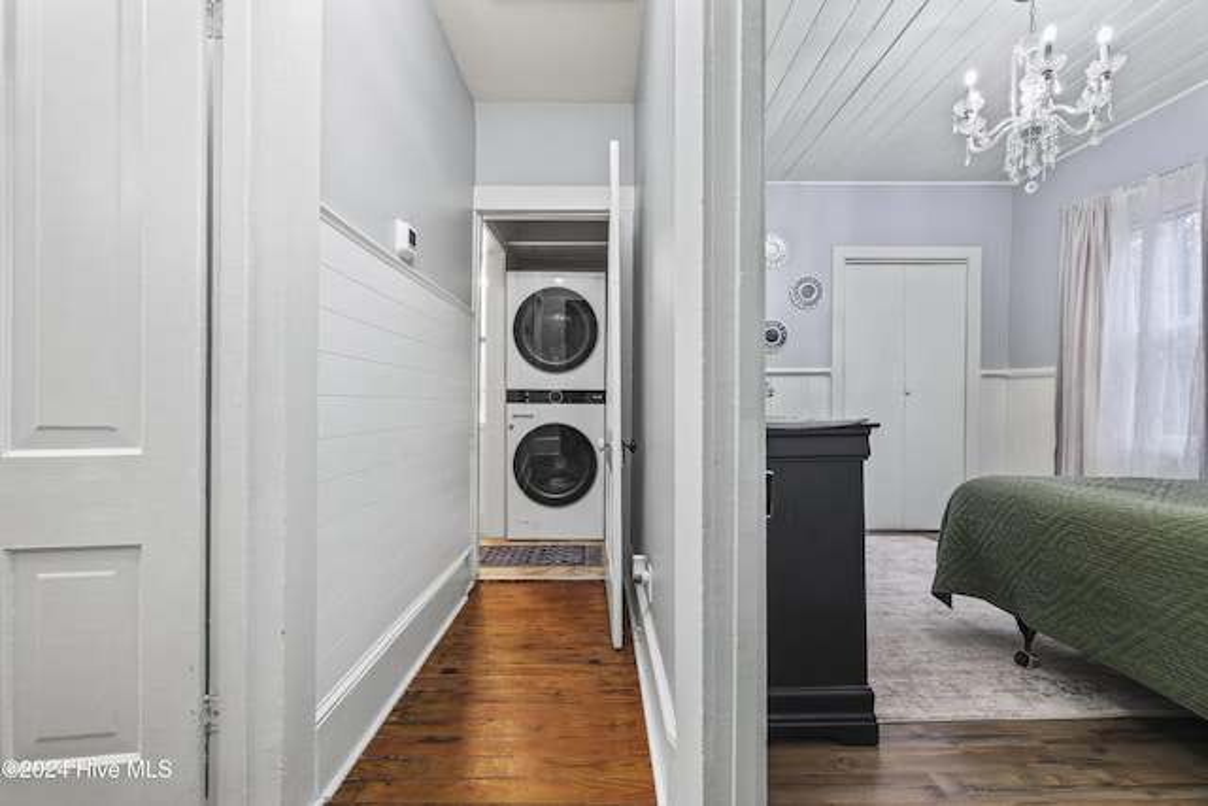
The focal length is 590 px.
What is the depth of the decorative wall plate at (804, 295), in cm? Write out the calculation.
Endpoints: (806, 275), (806, 310)
Physical size ~ 27.3 cm
Size in pixels = 310 - 275 = 35 px
Depth = focal length * physical size / size in pixels = 590 * 27.3 / 35 = 460.2 cm
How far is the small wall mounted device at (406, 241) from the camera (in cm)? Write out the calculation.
Endpoints: (405, 221), (405, 262)
Physical size ~ 13.9 cm
Size in pixels = 262 - 221 = 41 px
Depth = focal length * physical size / size in pixels = 590 * 13.9 / 41 = 200.0 cm
